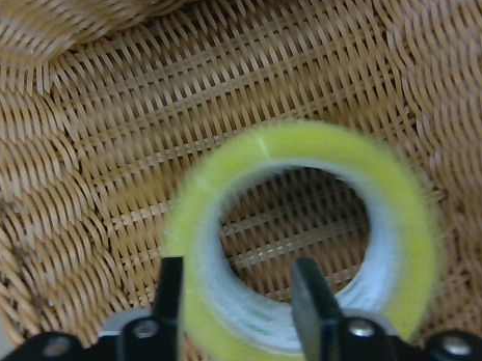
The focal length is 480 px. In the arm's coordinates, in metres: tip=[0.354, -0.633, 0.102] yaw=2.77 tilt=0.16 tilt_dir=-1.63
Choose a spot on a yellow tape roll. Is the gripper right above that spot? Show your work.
Yellow tape roll: pixel (233, 323)
Spot straight below the gripper: (234, 229)
Offset right in the picture ≈ -0.001 m
Offset up in the picture ≈ -0.030 m
Picture right, in the arm's axes = (cos(yaw), sin(yaw)) = (cos(2.77), sin(2.77)) = (-0.932, 0.363)
Picture up, in the arm's axes = (-sin(yaw), cos(yaw)) = (-0.363, -0.932)
Move = offset right * picture right + offset up * picture up = -0.001 * (-0.932, 0.363) + (-0.030) * (-0.363, -0.932) = (0.012, 0.028) m
New position = tip + move = (0.354, -0.633) + (0.012, 0.028) = (0.366, -0.605) m
Distance to move = sqrt(0.012^2 + 0.028^2) = 0.030 m
Lined up (within 0.02 m)? 0.030 >= 0.02, so no
